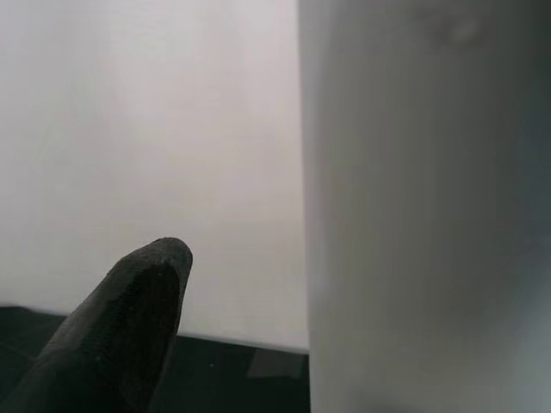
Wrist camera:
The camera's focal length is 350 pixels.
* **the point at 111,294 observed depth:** 2.8 inches
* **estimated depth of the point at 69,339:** 2.5 inches
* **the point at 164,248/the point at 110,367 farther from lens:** the point at 164,248
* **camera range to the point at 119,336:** 2.6 inches
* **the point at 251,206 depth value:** 13.3 inches
